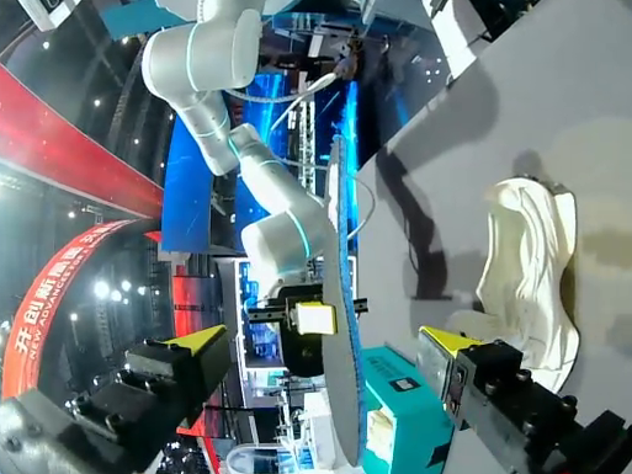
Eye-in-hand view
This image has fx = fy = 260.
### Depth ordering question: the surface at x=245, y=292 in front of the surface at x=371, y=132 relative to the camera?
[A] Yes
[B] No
[B]

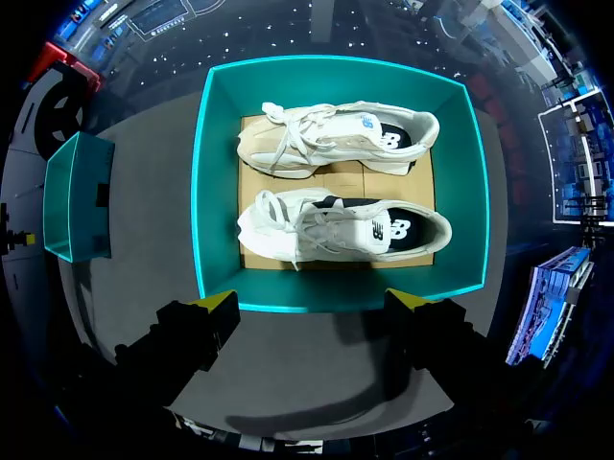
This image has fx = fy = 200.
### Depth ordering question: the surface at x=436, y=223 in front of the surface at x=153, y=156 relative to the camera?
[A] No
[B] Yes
[B]

